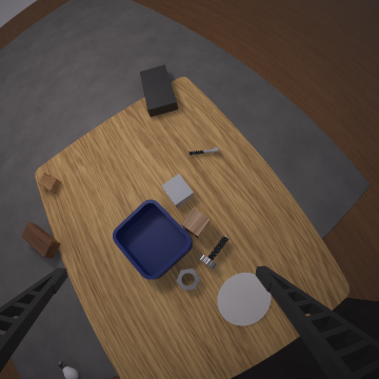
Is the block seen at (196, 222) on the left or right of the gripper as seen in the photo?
right

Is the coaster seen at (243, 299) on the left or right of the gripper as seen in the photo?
right

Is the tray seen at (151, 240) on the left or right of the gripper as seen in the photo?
left

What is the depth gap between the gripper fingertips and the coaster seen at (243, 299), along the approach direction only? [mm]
182 millimeters

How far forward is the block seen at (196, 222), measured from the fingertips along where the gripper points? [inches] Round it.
9 inches

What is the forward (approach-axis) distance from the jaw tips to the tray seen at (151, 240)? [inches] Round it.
10 inches

